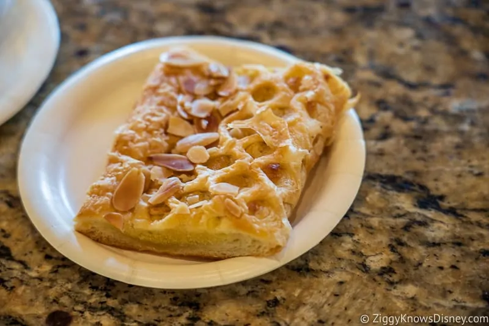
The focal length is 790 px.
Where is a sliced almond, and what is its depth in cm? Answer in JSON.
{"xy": [180, 59], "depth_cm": 41.5}
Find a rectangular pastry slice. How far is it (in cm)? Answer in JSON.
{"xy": [214, 158], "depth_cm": 37.1}
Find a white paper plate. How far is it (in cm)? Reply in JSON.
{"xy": [87, 147], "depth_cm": 40.7}
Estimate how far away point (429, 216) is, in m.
0.386
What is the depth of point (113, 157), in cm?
37.4
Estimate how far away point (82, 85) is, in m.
0.424
